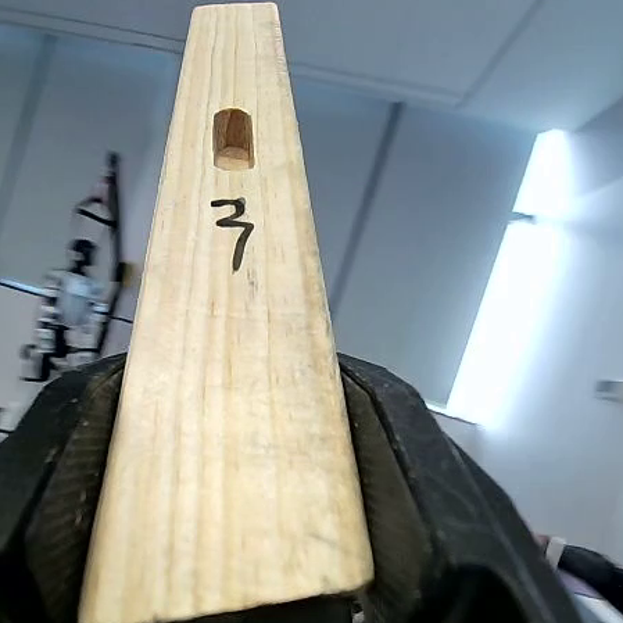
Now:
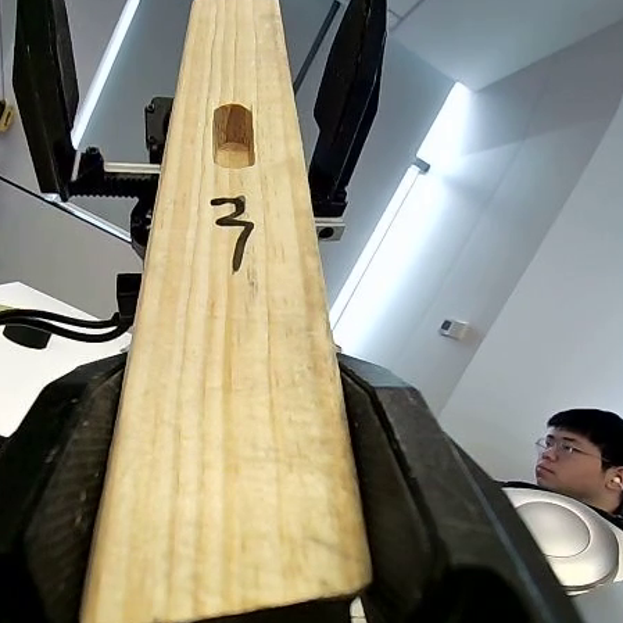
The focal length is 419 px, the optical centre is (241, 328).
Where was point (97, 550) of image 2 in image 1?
on the gripper
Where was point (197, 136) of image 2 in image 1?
moved
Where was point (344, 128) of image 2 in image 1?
moved
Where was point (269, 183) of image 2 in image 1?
moved
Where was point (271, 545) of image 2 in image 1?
moved
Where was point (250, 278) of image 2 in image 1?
moved
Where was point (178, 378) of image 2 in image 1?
moved
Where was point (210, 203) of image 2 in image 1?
moved
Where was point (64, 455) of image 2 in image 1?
on the gripper
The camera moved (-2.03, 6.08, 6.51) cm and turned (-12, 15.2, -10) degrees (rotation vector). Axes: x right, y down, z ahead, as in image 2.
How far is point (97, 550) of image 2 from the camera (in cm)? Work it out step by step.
Same point in image 1: it moves with the camera, so can't triangulate
Estimated depth ≈ 6.2 cm
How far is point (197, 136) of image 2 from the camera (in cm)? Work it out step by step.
Same point in image 1: it moved, so can't triangulate
Estimated depth ≈ 12.0 cm
